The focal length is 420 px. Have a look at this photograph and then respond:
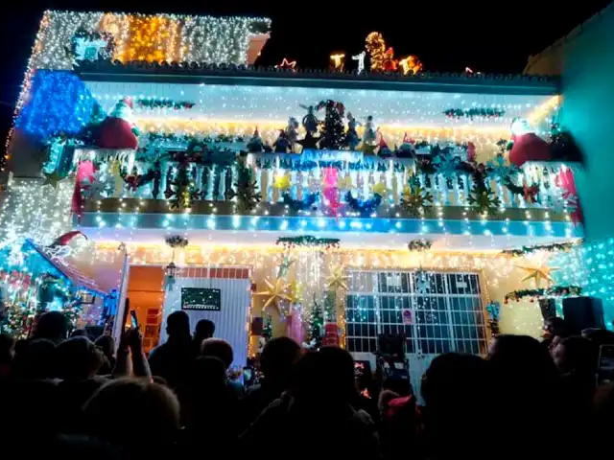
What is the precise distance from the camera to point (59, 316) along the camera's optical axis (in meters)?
4.33

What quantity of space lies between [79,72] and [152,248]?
4.93 meters

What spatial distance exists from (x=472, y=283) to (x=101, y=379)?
1094 centimetres

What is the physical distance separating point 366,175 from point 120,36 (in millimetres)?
9551

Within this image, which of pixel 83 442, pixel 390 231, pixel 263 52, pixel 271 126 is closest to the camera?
pixel 83 442

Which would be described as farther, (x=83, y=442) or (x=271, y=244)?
(x=271, y=244)

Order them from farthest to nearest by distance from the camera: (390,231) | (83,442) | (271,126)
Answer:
1. (271,126)
2. (390,231)
3. (83,442)

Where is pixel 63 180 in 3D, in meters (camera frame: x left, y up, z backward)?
(6.64, 1.35, -11.29)

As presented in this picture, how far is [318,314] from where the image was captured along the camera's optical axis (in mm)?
11205

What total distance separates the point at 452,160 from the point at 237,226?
18.3 feet

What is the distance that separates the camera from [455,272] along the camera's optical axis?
39.6ft

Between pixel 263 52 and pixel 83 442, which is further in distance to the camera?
pixel 263 52

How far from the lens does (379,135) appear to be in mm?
11179

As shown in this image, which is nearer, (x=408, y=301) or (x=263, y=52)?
(x=408, y=301)

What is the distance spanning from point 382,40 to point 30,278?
1133 cm

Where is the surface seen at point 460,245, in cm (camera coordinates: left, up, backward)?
(-420, -43, -1168)

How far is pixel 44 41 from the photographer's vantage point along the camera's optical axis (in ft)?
41.7

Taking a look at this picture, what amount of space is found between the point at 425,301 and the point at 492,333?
6.20 ft

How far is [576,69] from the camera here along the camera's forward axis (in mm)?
10960

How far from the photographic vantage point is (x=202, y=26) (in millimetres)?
14077

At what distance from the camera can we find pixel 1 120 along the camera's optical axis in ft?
41.4

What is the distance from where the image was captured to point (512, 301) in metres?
11.8

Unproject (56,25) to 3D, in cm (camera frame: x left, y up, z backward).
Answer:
(788, 644, -1298)
